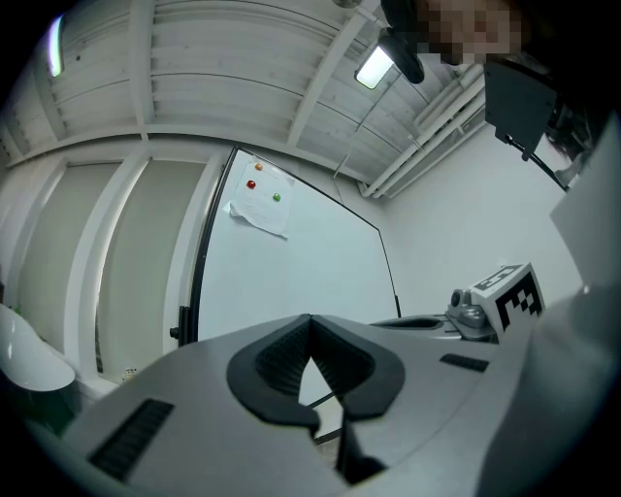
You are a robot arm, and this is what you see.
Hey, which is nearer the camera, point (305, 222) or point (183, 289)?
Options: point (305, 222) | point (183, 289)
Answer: point (305, 222)
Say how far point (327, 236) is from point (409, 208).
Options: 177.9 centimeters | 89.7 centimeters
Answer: 177.9 centimeters
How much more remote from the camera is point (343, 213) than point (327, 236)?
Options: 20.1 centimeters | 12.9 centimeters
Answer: 20.1 centimeters
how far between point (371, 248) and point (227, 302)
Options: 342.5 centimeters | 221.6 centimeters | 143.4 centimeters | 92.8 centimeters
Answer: 92.8 centimeters
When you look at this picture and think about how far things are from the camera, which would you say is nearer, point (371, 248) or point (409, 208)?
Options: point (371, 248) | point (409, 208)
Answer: point (371, 248)
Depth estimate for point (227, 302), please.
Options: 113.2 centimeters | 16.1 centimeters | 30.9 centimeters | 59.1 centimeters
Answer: 30.9 centimeters
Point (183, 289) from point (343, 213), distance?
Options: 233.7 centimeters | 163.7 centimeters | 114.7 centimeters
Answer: 114.7 centimeters
